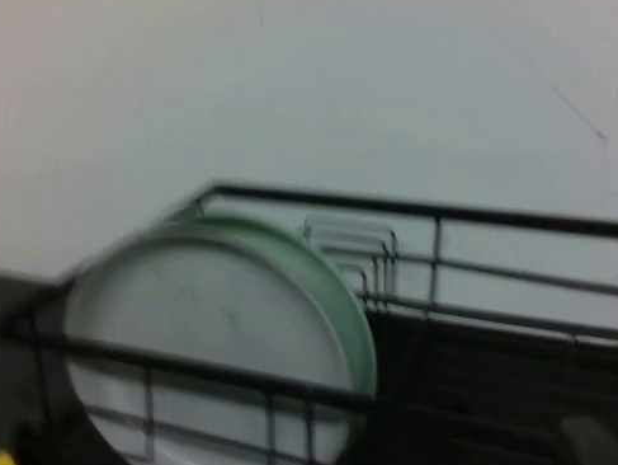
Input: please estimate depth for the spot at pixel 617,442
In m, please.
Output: 0.104 metres.
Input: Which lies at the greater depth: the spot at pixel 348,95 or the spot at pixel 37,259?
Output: The spot at pixel 37,259.
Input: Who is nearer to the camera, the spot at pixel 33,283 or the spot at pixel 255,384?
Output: The spot at pixel 255,384.
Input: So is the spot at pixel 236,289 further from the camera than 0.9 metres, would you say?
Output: No.
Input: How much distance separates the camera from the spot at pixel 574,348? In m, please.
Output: 0.650 metres.
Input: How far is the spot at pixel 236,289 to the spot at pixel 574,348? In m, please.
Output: 0.338 metres.
